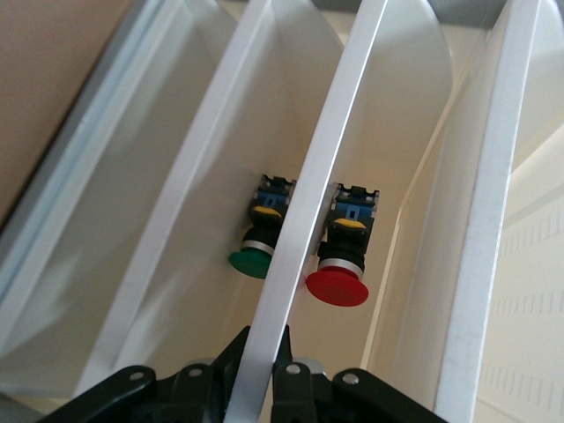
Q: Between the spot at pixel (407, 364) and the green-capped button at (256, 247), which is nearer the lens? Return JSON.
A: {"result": "spot at pixel (407, 364)"}
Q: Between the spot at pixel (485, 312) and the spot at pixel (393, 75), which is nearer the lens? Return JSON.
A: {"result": "spot at pixel (485, 312)"}
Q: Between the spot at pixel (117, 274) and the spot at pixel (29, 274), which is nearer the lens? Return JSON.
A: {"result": "spot at pixel (29, 274)"}
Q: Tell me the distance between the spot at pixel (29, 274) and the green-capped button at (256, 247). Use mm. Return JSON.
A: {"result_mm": 133}
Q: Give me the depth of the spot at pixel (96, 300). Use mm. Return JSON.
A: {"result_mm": 212}
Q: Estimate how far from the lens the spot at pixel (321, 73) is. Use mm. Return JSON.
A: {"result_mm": 241}
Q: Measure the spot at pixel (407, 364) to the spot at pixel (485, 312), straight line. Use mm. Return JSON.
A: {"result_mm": 63}
